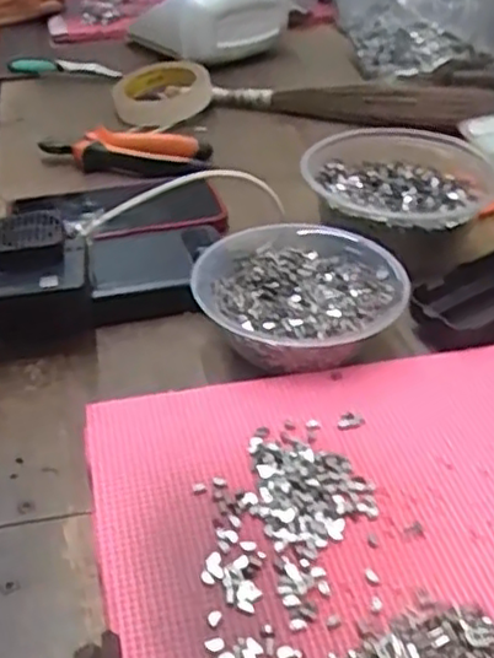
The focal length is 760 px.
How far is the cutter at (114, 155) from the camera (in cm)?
70.1
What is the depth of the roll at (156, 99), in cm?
79.8
